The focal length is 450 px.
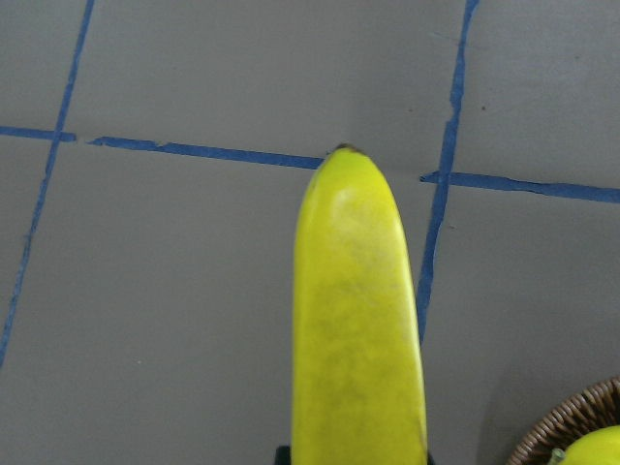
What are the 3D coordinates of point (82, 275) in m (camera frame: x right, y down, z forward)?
(-0.223, 0.044, 0.437)

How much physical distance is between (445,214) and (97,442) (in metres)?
0.364

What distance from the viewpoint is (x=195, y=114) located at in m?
0.426

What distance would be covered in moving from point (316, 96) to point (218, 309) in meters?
0.204

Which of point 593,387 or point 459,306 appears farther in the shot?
point 459,306

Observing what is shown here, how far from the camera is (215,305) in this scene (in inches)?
15.32

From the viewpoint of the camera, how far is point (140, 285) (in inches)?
16.34

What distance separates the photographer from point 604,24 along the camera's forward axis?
32.8 centimetres

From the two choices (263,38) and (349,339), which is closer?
(349,339)

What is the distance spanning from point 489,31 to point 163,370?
39.3 centimetres

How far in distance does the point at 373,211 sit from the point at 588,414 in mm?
223

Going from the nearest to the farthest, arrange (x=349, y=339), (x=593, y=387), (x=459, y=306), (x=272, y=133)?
(x=349, y=339) → (x=593, y=387) → (x=459, y=306) → (x=272, y=133)

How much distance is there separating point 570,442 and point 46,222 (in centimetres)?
48.7

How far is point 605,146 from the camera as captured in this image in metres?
0.316

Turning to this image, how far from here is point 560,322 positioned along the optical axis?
12.15 inches

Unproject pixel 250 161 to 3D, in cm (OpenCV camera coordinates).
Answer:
(-5.4, -6.2, 40.1)

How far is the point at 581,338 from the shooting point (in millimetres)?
303

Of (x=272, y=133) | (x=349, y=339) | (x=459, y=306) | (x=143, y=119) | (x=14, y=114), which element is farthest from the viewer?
(x=14, y=114)

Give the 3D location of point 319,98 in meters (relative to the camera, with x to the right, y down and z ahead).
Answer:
(0.007, -0.115, 0.389)

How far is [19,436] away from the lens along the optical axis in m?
0.431

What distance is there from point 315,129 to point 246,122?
0.220ft

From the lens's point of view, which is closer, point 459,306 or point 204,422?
point 459,306

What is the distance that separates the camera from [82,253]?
0.441 metres
